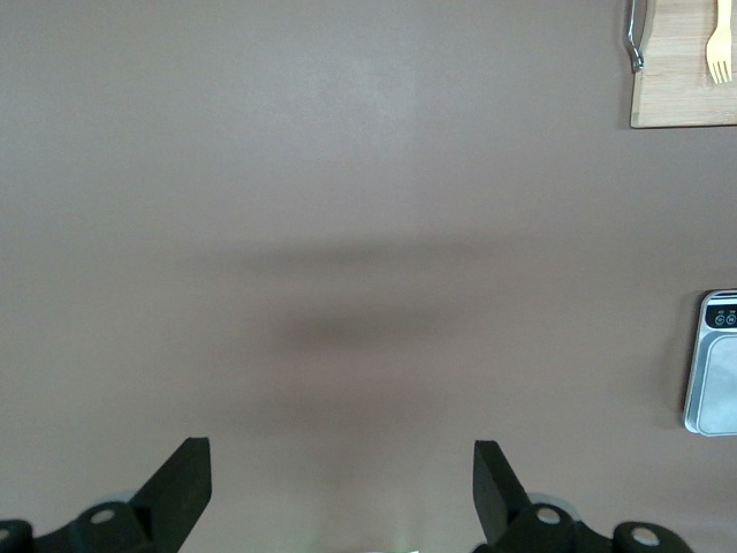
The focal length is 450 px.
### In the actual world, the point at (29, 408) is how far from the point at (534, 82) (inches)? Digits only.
29.6

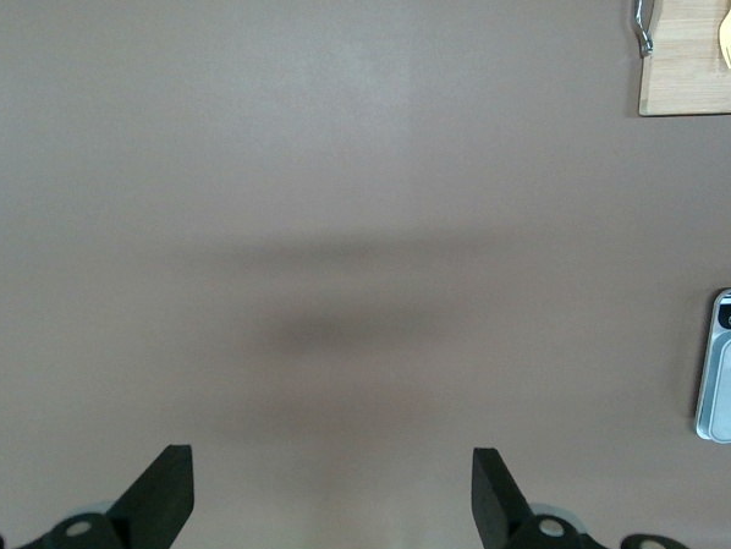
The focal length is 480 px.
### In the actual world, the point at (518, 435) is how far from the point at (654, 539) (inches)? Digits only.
22.1

